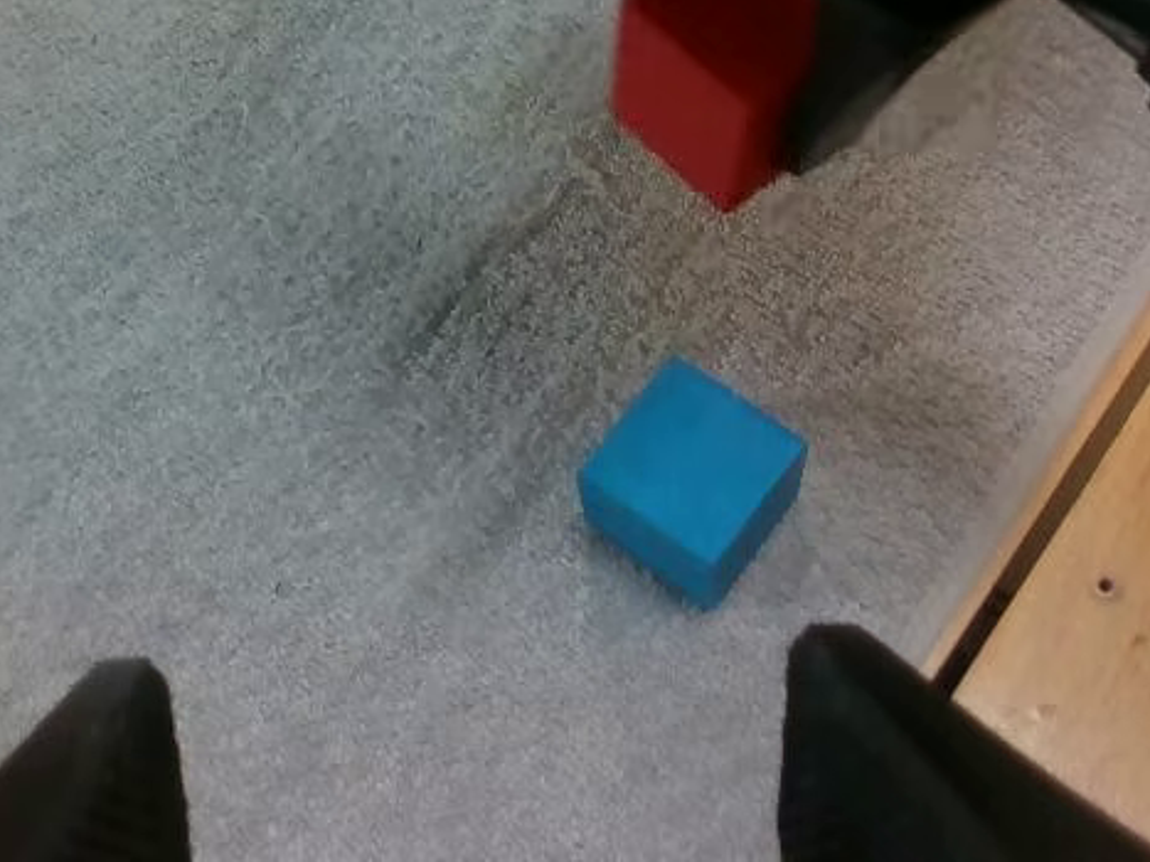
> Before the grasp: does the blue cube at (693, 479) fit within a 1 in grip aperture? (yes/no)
No.
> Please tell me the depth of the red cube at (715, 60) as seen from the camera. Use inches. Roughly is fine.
12 in.
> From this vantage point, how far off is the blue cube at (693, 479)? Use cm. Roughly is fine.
36 cm.
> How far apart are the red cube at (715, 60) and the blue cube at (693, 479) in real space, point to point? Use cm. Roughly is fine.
11 cm.
